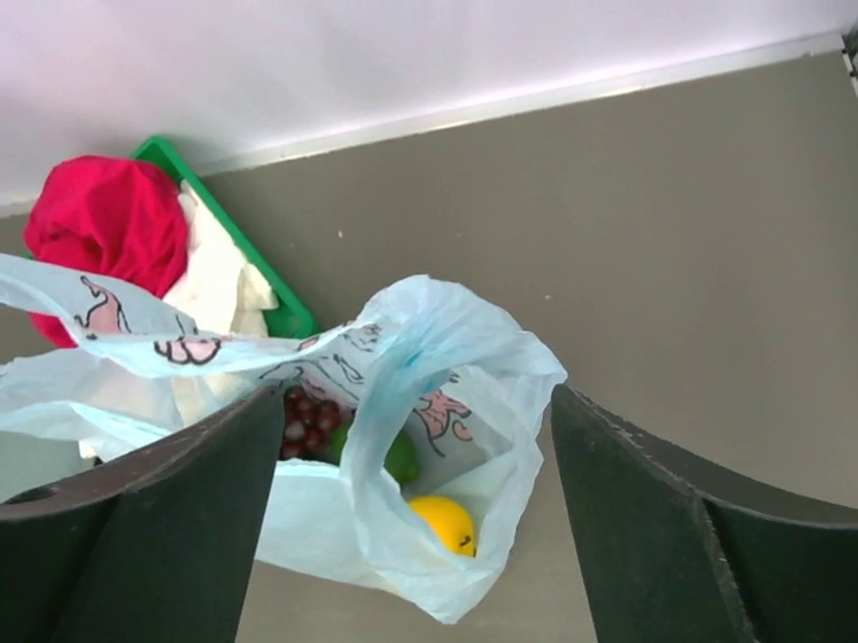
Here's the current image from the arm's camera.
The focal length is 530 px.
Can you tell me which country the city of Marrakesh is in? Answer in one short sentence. Marrakesh is in Morocco.
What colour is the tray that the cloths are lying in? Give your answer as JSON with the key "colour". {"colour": "green"}
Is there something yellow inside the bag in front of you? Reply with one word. Yes
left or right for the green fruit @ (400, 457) left
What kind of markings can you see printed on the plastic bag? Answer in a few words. Pink drawings with dark outlines
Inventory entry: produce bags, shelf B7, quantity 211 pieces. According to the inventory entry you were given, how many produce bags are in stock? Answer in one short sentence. There are 211 pieces in stock.
